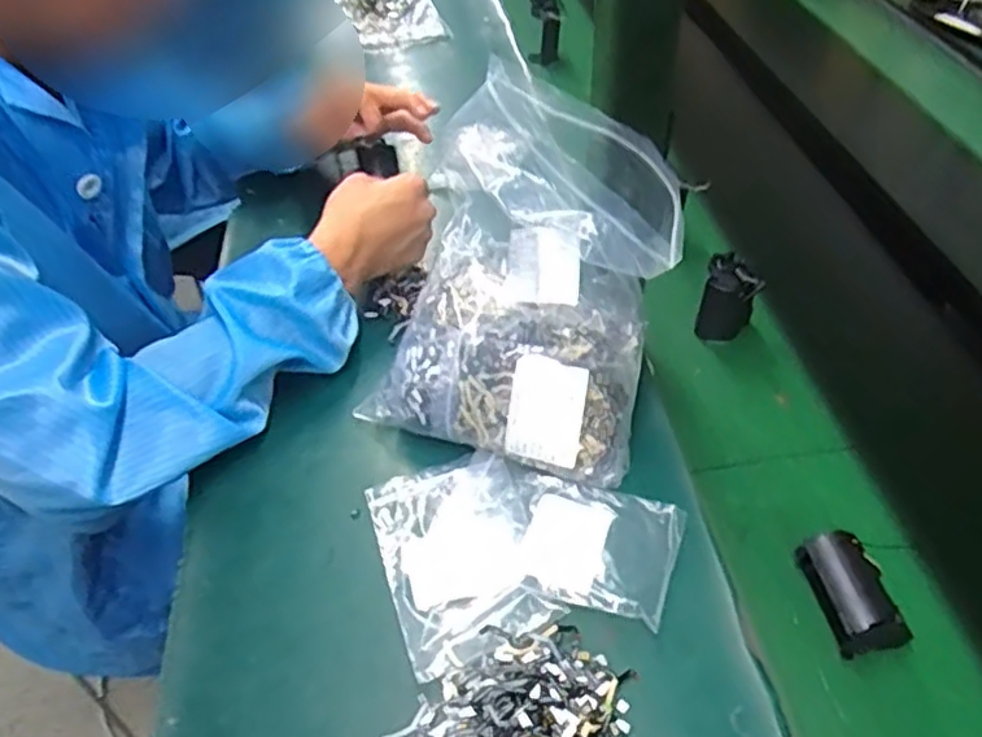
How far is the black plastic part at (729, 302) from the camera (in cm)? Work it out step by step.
Edges: (732, 251), (710, 341)
True span ≈ 8.0 cm
Span in the image = √((732 − 710)² + (341 − 251)²) = 93 px
Focal length ≈ 770 px
Depth = focal length × true span / span in the image = 770 × 8.0 / 93 = 66.2 cm
